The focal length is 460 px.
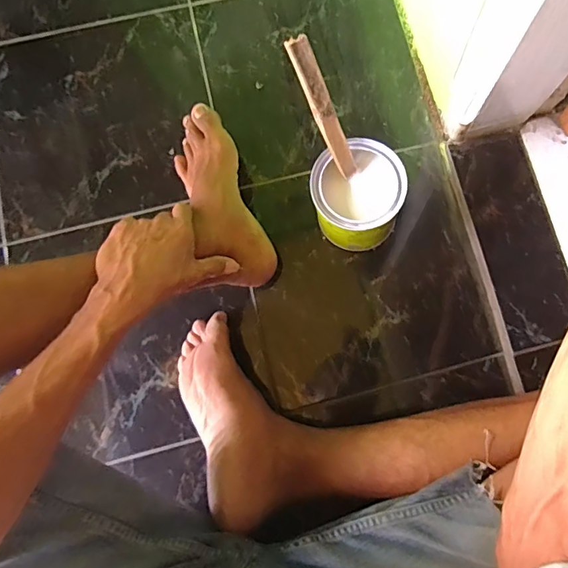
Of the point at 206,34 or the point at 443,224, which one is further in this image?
the point at 206,34

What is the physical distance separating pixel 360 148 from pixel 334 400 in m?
0.31

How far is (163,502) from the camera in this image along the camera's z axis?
487 mm

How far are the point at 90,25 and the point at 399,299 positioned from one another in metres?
0.60

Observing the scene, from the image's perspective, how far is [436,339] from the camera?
577 mm

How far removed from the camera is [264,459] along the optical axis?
0.52 meters

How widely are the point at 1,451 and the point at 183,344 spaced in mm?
251

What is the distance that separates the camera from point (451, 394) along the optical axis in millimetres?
561

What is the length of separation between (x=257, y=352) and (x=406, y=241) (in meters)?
0.24

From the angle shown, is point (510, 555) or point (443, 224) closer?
point (510, 555)

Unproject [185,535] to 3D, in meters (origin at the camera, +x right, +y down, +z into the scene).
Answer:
(-0.086, 0.237, 0.484)

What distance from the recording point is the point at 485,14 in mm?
394

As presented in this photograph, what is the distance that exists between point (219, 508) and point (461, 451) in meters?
0.26

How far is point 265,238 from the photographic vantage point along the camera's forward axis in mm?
566

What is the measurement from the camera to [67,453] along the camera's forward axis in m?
0.45

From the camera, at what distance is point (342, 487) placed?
517 mm

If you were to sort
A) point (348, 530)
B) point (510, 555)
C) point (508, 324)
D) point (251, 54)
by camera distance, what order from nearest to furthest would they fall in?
point (510, 555), point (348, 530), point (508, 324), point (251, 54)

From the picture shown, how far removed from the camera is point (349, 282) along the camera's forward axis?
592mm

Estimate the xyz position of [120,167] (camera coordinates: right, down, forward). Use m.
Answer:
(-0.214, -0.162, 0.656)

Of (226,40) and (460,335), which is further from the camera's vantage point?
(226,40)

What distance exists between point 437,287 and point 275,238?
8.91 inches

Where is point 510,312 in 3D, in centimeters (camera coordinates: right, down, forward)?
(29.1, 3.6, 54.6)

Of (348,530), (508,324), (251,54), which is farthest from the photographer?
(251,54)
